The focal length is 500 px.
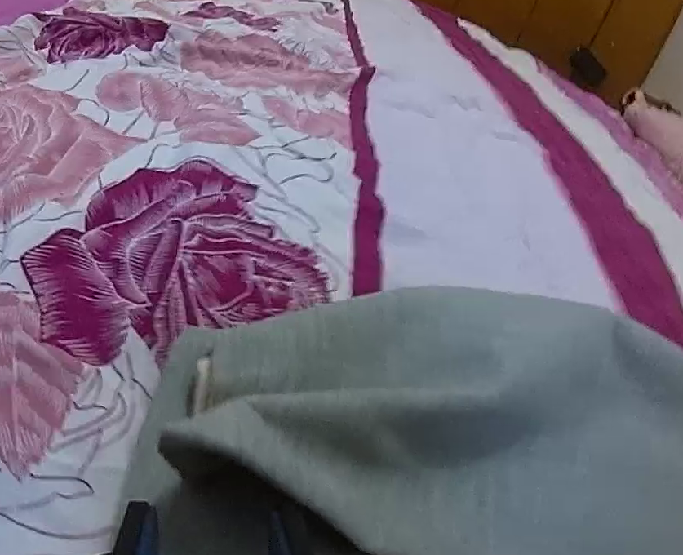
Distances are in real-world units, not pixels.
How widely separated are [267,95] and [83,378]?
227 mm

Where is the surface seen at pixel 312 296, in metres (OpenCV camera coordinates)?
(-0.012, 0.008, 0.207)

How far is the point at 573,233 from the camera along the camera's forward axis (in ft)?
1.261

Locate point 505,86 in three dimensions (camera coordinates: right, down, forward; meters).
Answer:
(0.277, -0.314, 0.743)

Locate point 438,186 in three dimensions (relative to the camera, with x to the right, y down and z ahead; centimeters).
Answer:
(6.5, -6.1, 32.3)

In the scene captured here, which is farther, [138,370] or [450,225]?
[450,225]

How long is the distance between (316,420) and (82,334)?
0.094 m

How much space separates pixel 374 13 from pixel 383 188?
1.923 ft

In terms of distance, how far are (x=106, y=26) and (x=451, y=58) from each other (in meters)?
0.521

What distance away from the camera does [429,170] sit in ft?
1.104

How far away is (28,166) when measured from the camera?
19.4 centimetres

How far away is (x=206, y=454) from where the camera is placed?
0.425 feet

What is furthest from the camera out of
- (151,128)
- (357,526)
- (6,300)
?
(151,128)

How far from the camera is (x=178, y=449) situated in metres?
0.128

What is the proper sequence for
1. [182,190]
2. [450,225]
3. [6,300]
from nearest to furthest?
[6,300]
[182,190]
[450,225]

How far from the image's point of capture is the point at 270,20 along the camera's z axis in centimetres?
44.8

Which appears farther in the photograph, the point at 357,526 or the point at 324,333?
the point at 324,333

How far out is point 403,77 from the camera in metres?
0.474

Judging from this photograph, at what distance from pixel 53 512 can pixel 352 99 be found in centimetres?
34.5

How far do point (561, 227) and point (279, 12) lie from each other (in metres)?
0.353

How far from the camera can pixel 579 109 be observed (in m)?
1.062

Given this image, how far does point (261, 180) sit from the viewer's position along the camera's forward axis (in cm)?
24.1

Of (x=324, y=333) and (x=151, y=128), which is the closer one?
(x=324, y=333)
